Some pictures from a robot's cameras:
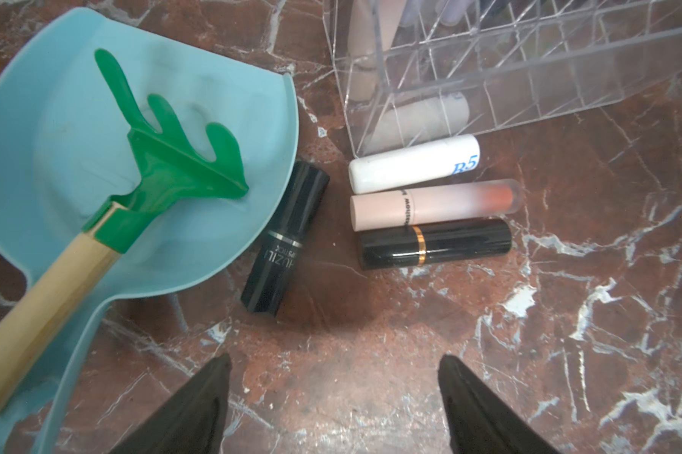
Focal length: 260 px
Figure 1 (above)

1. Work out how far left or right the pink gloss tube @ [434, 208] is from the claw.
Right: 53 mm.
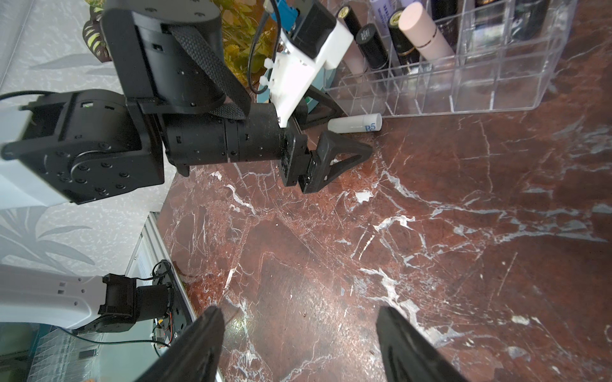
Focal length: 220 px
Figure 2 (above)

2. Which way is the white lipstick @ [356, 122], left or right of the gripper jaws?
Right.
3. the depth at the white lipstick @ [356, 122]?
266 mm.
